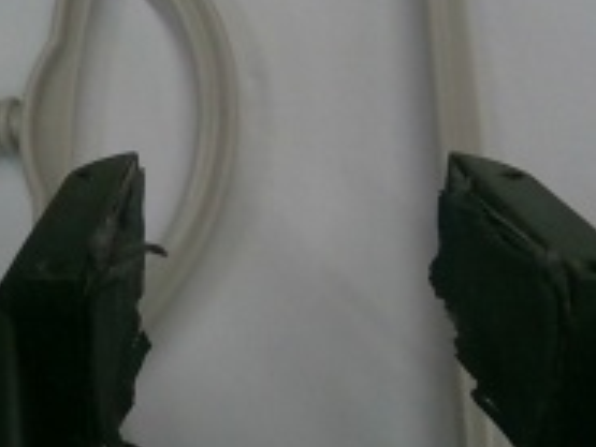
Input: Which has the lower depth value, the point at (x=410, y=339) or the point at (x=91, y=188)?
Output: The point at (x=91, y=188) is nearer.
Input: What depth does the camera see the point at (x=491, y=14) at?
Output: 6.9 in.
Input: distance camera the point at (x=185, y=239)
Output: The camera is 6.4 in from the point at (x=185, y=239).
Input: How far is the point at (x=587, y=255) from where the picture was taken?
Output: 3.1 in from the camera.
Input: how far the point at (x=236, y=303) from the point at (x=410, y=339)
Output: Looks like 1.5 in.
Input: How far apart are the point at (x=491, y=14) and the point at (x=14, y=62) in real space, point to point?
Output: About 4.8 in, straight-line.
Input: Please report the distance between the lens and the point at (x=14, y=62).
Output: It's 6.8 in away.
